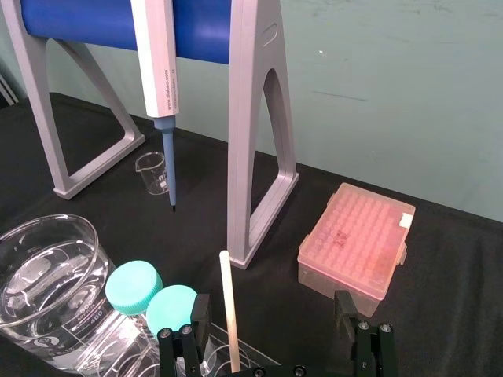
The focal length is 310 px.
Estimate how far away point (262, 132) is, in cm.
82.3
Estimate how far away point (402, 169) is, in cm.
70.9
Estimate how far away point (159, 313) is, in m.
0.187
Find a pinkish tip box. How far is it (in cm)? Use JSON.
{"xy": [354, 249], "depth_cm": 29.6}
